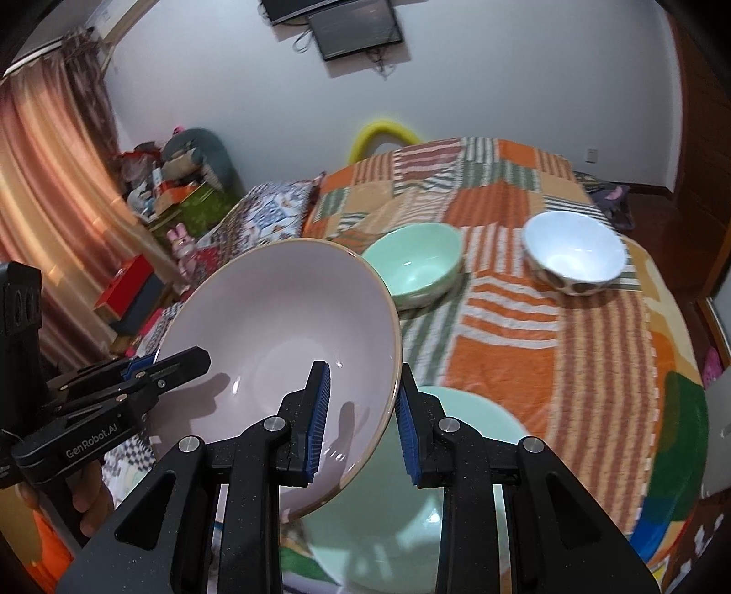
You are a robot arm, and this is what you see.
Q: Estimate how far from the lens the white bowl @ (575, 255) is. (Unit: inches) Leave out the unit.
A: 11.5
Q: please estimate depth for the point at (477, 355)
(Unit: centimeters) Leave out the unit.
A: 26.4
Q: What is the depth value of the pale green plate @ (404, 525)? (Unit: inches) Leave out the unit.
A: 6.6
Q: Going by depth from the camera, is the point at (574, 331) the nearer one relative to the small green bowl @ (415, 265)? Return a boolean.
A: true
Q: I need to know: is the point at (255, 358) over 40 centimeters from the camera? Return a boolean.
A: false
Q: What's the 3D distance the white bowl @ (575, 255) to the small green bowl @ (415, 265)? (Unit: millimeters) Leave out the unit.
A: 232
